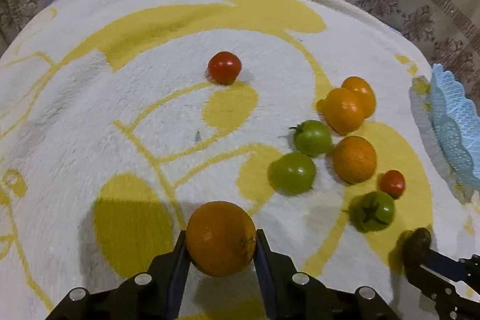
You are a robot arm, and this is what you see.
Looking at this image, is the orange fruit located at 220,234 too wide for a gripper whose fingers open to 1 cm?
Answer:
Yes.
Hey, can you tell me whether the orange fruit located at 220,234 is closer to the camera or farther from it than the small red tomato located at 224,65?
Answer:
Closer.
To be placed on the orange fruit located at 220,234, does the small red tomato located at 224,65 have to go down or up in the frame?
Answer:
Down.
